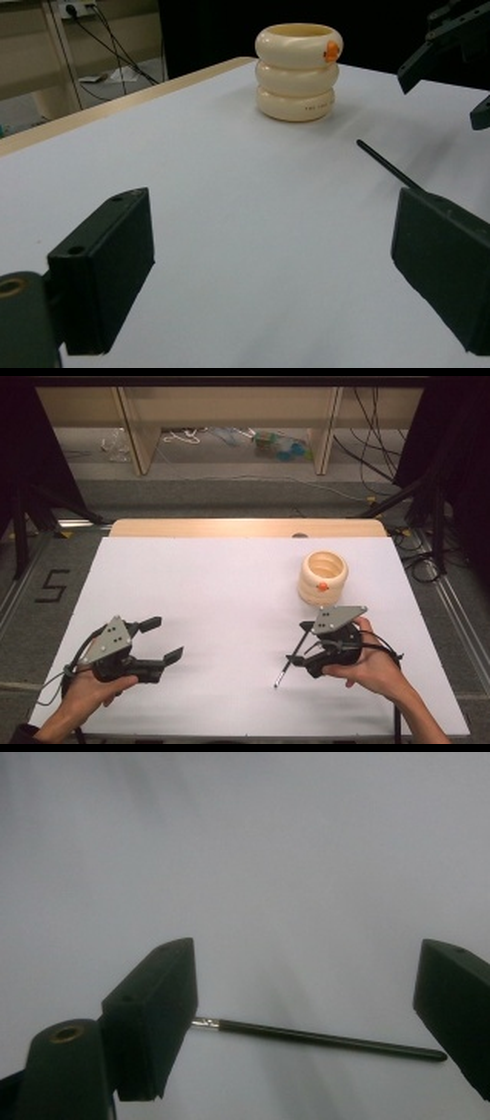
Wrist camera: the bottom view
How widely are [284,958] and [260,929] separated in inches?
0.95

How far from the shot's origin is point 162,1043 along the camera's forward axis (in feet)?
0.241

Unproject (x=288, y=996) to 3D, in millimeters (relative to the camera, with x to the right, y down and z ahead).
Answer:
(24, 33, 183)

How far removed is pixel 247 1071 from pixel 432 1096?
0.300ft

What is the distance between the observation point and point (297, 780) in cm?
28.0

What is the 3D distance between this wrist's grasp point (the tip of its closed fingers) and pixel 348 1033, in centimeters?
8.3

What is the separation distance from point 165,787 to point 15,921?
0.484ft

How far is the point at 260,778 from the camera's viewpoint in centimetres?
28.2

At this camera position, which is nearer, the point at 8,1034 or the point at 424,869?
the point at 8,1034

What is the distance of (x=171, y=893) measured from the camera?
0.221m

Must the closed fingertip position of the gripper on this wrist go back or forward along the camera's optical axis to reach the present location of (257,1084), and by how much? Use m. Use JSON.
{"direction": "forward", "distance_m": 0.049}

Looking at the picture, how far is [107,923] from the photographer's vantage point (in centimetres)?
21.0

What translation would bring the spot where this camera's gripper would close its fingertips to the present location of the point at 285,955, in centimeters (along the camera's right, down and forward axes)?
(0.5, 0.5, 8.5)

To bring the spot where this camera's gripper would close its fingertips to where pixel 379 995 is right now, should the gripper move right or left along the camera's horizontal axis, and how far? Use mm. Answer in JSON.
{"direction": "right", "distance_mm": 57}

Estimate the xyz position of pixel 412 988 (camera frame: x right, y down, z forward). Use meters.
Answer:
(0.096, 0.030, 0.183)

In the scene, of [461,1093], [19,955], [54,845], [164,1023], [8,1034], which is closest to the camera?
[164,1023]

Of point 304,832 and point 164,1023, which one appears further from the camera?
point 304,832

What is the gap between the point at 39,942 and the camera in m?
0.204

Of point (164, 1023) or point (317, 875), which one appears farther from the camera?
point (317, 875)

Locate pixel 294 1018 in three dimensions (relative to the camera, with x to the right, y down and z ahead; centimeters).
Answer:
(2.7, 4.4, 17.7)

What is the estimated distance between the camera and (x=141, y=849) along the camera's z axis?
24.1cm

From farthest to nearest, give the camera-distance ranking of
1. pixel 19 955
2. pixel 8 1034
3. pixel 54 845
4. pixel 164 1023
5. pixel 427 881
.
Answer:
pixel 54 845
pixel 427 881
pixel 19 955
pixel 8 1034
pixel 164 1023

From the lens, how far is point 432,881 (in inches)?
8.75

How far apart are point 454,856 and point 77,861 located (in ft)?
0.881

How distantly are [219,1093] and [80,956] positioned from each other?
0.362 feet

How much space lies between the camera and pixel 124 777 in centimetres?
28.2

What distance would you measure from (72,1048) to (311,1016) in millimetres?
135
